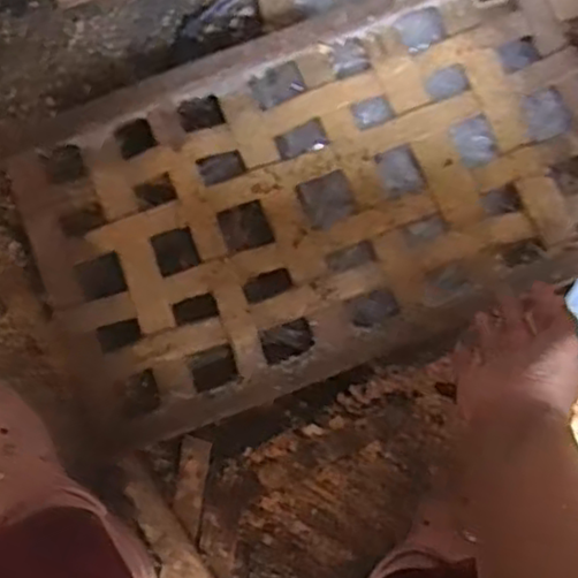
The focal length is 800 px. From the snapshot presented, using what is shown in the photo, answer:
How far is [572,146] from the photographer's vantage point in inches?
30.05

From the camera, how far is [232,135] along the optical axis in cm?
77.5

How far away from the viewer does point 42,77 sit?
0.852 m

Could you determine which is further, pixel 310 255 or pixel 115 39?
pixel 115 39

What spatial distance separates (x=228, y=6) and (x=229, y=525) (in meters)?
0.529

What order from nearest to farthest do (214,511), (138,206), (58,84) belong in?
(214,511) < (138,206) < (58,84)

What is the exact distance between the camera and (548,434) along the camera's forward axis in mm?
445

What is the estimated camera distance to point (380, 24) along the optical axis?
79.2 cm

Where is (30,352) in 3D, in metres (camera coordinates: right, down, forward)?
(-0.244, 0.060, 0.743)

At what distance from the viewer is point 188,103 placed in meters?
0.805

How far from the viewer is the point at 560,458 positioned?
1.423ft

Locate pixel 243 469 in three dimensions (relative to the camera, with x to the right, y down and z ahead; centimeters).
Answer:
(-4.1, 16.3, 71.4)

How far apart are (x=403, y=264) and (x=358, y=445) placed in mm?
171

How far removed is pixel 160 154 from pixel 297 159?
0.431 ft

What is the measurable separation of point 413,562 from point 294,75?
467mm

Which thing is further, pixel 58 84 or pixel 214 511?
pixel 58 84

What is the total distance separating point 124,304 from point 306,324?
16.8 centimetres

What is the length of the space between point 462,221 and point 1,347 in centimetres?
44.6

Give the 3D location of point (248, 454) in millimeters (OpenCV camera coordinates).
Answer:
(-37, 150, 716)

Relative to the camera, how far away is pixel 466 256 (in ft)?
2.415

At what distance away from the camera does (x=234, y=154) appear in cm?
77.3

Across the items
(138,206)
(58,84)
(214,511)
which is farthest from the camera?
(58,84)
